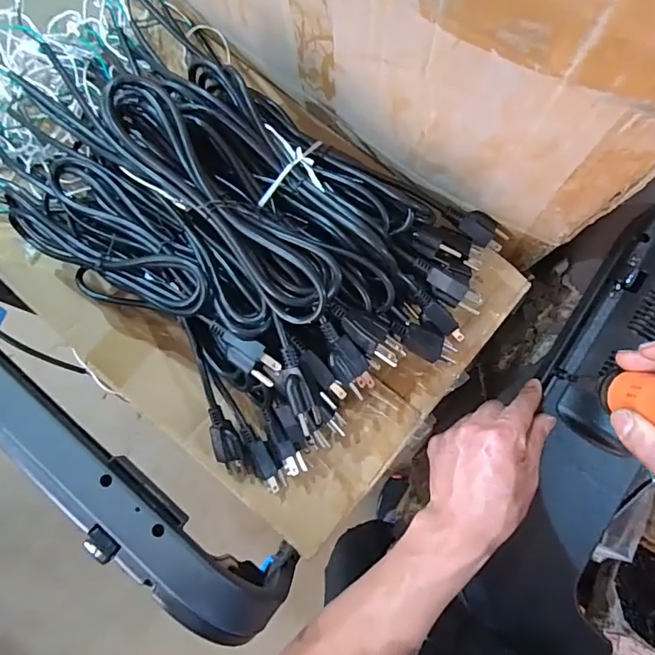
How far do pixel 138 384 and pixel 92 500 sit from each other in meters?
0.16

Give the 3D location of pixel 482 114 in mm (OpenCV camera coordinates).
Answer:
(108, -148, 327)

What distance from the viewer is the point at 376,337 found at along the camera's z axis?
0.38m

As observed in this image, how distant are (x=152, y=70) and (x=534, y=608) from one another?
2.071 ft

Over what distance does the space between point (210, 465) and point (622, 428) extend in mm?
347

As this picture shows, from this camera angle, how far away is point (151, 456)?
1.38 m

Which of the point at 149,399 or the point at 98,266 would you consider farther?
the point at 149,399

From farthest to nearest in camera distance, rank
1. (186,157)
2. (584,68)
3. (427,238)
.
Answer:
(427,238)
(186,157)
(584,68)

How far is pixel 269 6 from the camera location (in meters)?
0.39

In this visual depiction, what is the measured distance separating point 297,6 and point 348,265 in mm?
202

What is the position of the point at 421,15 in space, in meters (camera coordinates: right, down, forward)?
(0.057, -0.188, 0.284)

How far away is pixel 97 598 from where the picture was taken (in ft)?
4.58

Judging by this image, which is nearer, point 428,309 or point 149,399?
point 428,309

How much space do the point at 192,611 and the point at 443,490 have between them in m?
0.22

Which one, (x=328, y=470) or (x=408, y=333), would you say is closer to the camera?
(x=408, y=333)

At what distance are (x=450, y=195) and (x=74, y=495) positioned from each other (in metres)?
0.40

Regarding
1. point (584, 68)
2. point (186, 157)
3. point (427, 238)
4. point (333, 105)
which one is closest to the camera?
point (584, 68)

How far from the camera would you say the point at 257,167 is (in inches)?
15.97

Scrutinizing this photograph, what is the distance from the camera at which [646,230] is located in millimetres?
475

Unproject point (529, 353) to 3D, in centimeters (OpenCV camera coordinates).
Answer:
(21.9, 2.8, 51.8)

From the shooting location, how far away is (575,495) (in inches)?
17.89

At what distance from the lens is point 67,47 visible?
0.51 meters

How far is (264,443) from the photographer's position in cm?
44.6
